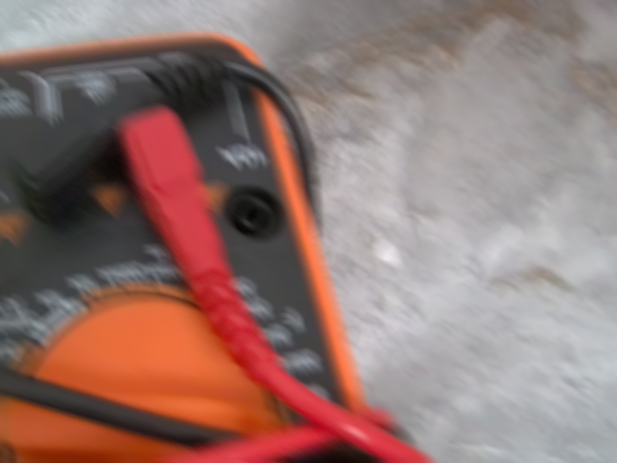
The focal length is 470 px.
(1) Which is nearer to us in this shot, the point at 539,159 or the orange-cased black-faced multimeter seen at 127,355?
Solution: The orange-cased black-faced multimeter seen at 127,355
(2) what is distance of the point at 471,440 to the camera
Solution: Approximately 11.5 centimetres
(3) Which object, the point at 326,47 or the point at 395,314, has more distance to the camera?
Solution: The point at 326,47
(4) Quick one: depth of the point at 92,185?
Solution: Approximately 7.7 centimetres
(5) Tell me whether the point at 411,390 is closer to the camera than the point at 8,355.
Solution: No
